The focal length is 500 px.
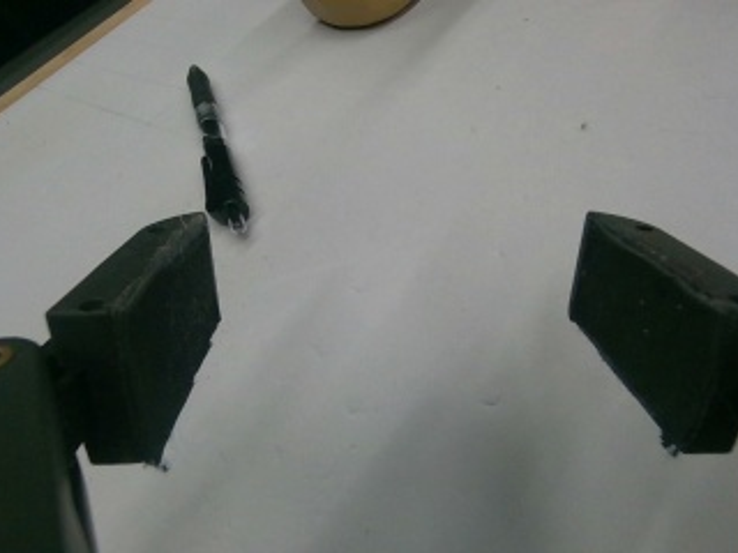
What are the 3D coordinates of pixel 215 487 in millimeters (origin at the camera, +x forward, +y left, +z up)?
(133, 41, -56)

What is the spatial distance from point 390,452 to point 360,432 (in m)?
0.010

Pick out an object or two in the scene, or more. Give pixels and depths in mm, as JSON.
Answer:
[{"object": "black pen", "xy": [217, 146], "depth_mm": 218}]

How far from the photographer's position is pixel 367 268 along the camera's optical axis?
0.163 metres

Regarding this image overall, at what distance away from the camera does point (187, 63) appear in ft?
0.981

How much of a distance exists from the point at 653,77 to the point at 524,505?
155 mm

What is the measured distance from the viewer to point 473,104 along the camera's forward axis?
197mm

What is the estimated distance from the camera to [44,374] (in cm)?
6.8

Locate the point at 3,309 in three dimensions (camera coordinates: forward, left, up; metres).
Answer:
(0.206, 0.151, -0.014)

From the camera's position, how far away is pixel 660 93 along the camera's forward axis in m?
0.172

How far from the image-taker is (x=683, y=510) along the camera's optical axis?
0.101m

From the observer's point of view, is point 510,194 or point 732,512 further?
point 510,194

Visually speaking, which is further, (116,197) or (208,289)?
(116,197)

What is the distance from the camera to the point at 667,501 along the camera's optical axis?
4.03 inches

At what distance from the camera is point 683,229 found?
13.8cm

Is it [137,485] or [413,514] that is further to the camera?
[137,485]

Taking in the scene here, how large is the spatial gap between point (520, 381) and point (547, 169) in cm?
7.7

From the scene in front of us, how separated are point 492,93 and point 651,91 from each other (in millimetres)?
56
